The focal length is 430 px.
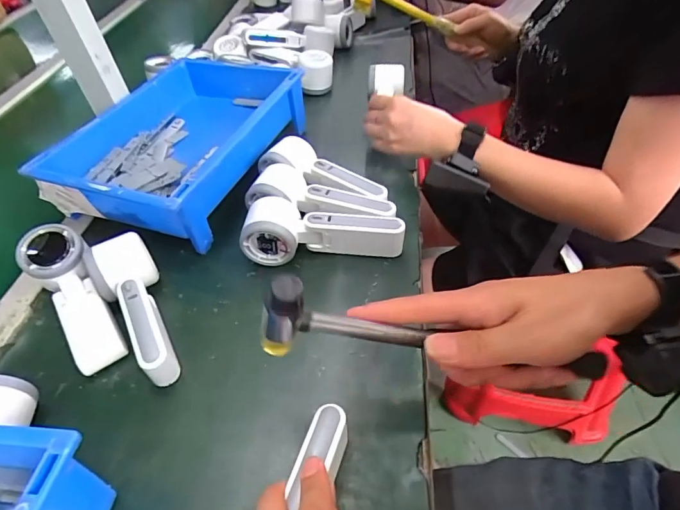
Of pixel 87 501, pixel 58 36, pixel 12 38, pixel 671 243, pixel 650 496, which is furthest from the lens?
pixel 12 38

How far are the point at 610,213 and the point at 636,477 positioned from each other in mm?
277

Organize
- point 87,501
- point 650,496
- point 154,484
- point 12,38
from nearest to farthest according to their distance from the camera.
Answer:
point 87,501, point 154,484, point 650,496, point 12,38

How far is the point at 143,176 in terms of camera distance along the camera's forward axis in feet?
1.717

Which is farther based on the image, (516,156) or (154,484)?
(516,156)

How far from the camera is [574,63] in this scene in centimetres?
48.0

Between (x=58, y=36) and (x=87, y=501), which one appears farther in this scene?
(x=58, y=36)

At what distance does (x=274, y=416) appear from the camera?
34.7 cm

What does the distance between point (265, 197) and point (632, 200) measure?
392 millimetres

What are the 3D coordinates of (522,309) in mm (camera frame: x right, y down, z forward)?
(111, 33, 259)

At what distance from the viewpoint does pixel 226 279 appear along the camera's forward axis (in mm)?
457

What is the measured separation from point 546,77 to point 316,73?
35.5cm

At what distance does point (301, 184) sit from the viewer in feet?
1.577

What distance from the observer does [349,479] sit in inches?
12.27

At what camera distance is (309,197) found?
0.469 metres

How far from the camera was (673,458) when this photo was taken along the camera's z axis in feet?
1.636

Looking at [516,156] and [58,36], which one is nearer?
[516,156]

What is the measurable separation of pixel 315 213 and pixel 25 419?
30.2 cm

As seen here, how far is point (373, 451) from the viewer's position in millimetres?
326

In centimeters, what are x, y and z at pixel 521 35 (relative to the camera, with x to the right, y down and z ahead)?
(24.6, -29.7, 57.7)

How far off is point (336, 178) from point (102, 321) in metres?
0.280

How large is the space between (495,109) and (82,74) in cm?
101.4

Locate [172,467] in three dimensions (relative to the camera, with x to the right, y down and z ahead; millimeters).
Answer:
(-128, 163, 327)
